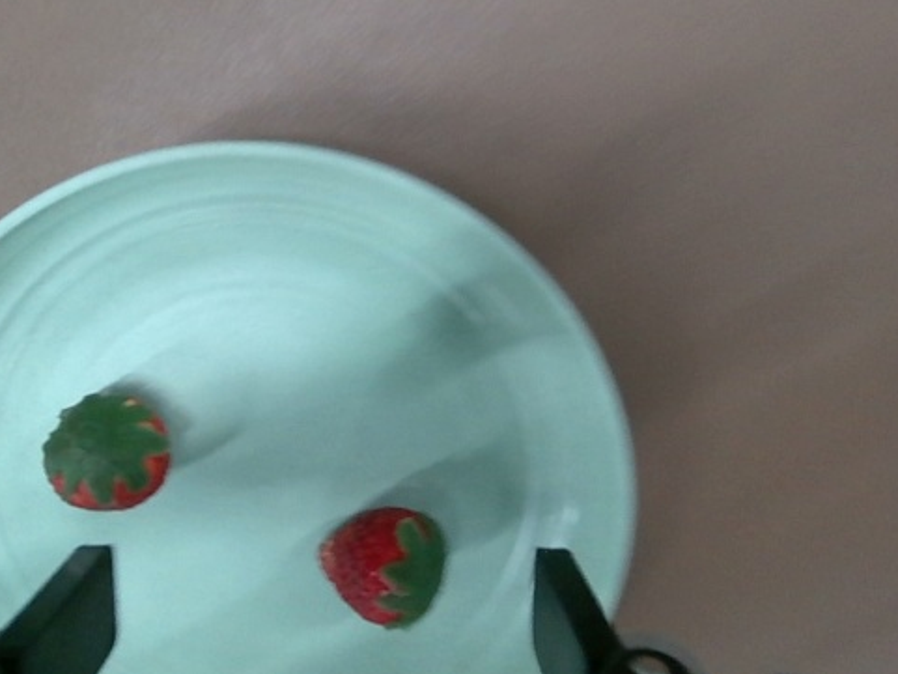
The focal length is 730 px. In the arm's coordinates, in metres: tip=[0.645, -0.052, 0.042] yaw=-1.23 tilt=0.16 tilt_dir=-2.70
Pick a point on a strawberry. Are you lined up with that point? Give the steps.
Strawberry: at (385, 555)
Going straight down, the gripper lands at: (332, 476)
Gap right in the picture ≈ 0.015 m
Gap up in the picture ≈ -0.015 m
Picture right, in the arm's axes = (cos(yaw), sin(yaw)) = (cos(-1.23), sin(-1.23)) = (0.334, -0.942)
Picture up, in the arm's axes = (-sin(yaw), cos(yaw)) = (0.942, 0.334)
Move = gap right * picture right + gap up * picture up = 0.015 * (0.334, -0.942) + (-0.015) * (0.942, 0.334) = (-0.009, -0.019) m
Target = tip + move = (0.645, -0.052) + (-0.009, -0.019) = (0.636, -0.071) m
Distance to move = sqrt((-0.009)^2 + (-0.019)^2) = 0.021 m
Lined up (within 0.02 m)? 0.021 >= 0.02, so no
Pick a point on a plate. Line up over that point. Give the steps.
Plate: at (348, 348)
Going straight down, the gripper lands at: (332, 476)
Gap right in the picture ≈ 0.006 m
Gap up in the picture ≈ 0.038 m
Picture right, in the arm's axes = (cos(yaw), sin(yaw)) = (cos(-1.23), sin(-1.23)) = (0.334, -0.942)
Picture up, in the arm's axes = (-sin(yaw), cos(yaw)) = (0.942, 0.334)
Move = gap right * picture right + gap up * picture up = 0.006 * (0.334, -0.942) + 0.038 * (0.942, 0.334) = (0.038, 0.007) m
Target = tip + move = (0.645, -0.052) + (0.038, 0.007) = (0.683, -0.045) m
Distance to move = sqrt(0.038^2 + 0.007^2) = 0.039 m
Lined up to begin with (within 0.02 m)? 0.039 >= 0.02, so no
